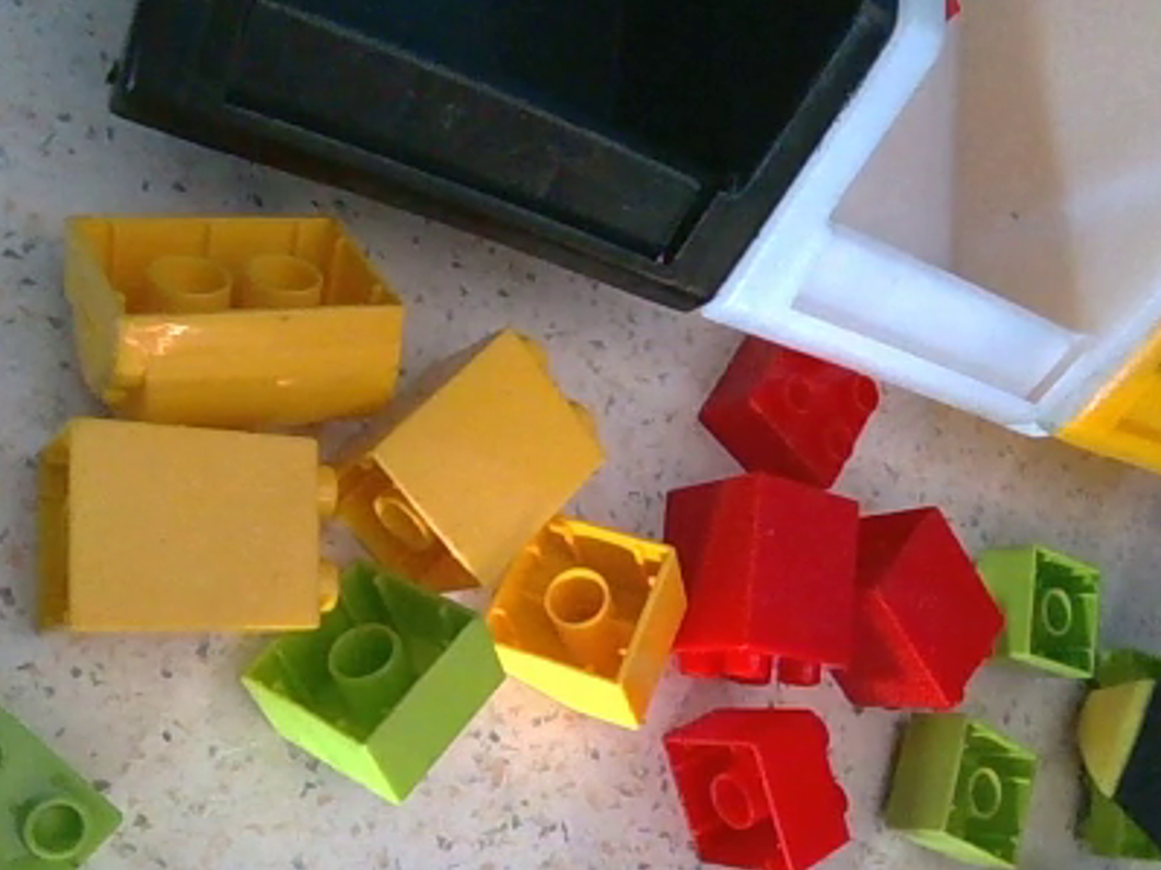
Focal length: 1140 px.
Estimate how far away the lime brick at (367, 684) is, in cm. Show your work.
Actual size: about 3.6 cm
Edges: (310, 752), (442, 597)
Size in the image = sqrt((442 - 310)^2 + (752 - 597)^2) = 204 px
Depth = focal length * actual size / size in the image = 1140 * 3.6 / 204 = 20.1 cm
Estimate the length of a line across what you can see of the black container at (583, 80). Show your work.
Actual size: about 12.7 cm
Edges: (114, 103), (842, 103)
Size in the image = 842 - 114 = 728 px
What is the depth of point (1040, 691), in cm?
34.3
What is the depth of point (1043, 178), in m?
0.306
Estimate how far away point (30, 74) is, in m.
0.195
